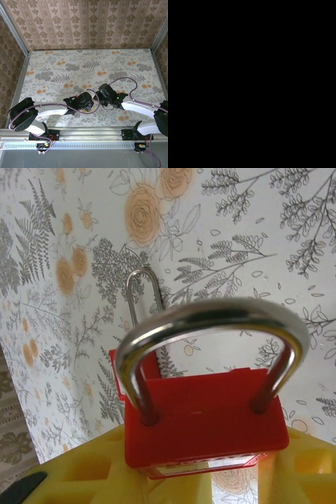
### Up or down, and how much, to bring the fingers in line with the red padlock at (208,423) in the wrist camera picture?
0.024 meters up relative to the gripper axis.

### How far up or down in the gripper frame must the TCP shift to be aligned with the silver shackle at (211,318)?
Looks like 0.056 meters up.

